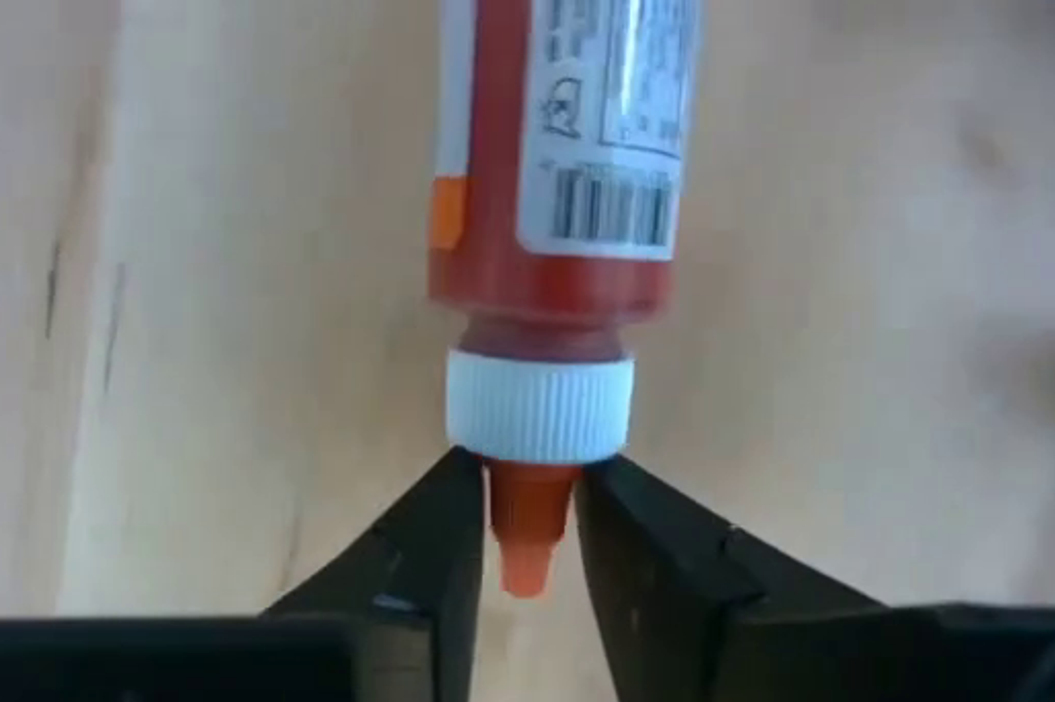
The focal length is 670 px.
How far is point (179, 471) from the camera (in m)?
0.131
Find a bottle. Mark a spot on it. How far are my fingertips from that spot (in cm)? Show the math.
Where the fingertips would meet: at (544, 482), depth ≈ 10.9 cm
Bottle: at (567, 70), depth ≈ 8.0 cm
Forward = object depth - fingertip depth = 8.0 - 10.9 = -2.9 cm
Right of the fingertips ≈ 0.0 cm
Down from the fingertips ≈ -5.4 cm
Straight-line distance = sqrt(forward^2 + right^2 + down^2) = sqrt((-2.9)^2 + 0.0^2 + (-5.4)^2) = 6.1 cm
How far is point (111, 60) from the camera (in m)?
0.116
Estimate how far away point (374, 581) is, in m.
0.064
